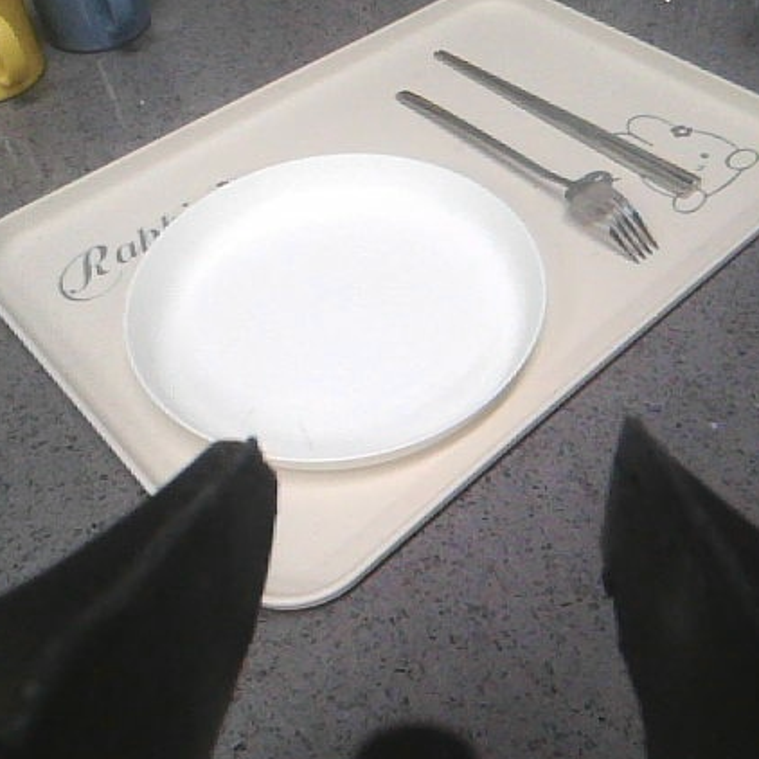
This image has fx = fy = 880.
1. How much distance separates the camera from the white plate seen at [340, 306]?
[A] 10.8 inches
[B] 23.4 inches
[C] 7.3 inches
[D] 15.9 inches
D
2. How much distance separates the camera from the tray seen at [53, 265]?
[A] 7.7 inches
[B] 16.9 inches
B
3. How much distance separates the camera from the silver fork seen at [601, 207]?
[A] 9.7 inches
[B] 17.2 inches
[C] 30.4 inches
B
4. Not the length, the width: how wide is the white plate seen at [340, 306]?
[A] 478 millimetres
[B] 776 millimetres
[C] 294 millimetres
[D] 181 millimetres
D
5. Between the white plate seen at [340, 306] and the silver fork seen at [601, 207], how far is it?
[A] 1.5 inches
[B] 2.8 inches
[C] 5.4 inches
C
